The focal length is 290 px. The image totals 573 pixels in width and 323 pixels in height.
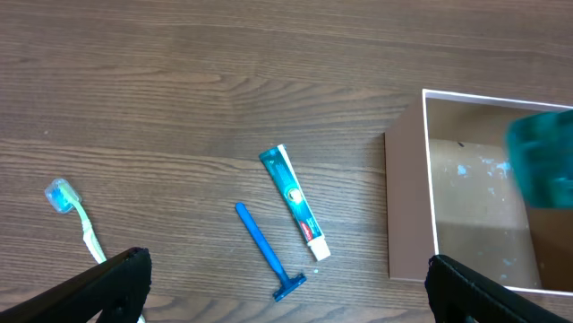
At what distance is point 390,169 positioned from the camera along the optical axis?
35.3cm

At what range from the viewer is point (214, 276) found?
31.3cm

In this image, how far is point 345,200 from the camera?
1.159 ft

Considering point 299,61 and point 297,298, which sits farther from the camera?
point 299,61

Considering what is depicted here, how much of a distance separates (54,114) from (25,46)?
12.1 centimetres

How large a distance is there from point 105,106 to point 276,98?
22.1cm

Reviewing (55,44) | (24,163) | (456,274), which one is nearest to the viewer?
(456,274)

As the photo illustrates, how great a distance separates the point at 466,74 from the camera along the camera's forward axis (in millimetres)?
434

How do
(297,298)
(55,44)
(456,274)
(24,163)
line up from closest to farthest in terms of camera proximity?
(456,274) < (297,298) < (24,163) < (55,44)

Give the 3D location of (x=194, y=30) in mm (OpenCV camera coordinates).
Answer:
(-136, -192, 424)

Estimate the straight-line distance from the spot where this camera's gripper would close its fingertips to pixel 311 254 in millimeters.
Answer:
245

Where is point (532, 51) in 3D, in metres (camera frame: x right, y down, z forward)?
(0.391, -0.177, 0.459)

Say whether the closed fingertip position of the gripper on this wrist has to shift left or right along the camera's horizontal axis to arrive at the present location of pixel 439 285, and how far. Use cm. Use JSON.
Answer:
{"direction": "right", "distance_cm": 4.7}

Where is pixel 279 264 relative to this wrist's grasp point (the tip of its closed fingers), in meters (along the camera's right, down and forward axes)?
(-0.007, 0.075, 0.216)

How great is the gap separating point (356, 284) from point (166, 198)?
0.776 feet

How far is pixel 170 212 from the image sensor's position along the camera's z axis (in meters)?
0.333

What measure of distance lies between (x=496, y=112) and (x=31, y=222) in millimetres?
524

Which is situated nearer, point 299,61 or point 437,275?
point 437,275

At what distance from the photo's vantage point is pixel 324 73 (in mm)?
415

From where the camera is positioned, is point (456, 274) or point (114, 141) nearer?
point (456, 274)

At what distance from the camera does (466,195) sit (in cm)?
36.5

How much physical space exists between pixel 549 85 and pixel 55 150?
27.22 inches

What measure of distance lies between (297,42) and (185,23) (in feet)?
0.551

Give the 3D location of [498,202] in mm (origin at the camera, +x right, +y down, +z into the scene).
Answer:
(267, 51, 365)

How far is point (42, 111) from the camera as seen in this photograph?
0.363 meters

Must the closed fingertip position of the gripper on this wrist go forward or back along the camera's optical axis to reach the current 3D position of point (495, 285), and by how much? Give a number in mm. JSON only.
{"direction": "back", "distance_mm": 25}

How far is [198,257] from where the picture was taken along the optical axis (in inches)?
12.52
